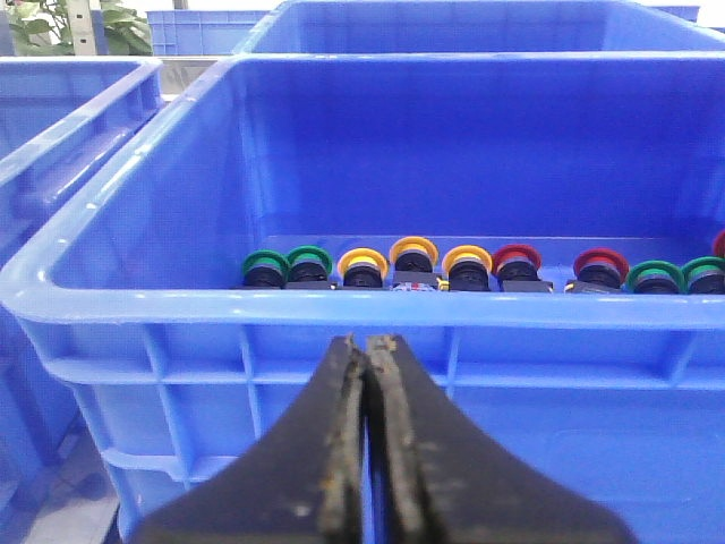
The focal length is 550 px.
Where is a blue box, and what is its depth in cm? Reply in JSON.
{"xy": [323, 27], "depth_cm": 73.0}
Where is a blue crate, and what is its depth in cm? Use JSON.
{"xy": [99, 108], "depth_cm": 33.9}
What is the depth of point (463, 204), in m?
0.49
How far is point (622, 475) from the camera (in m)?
0.21
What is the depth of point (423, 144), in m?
0.46
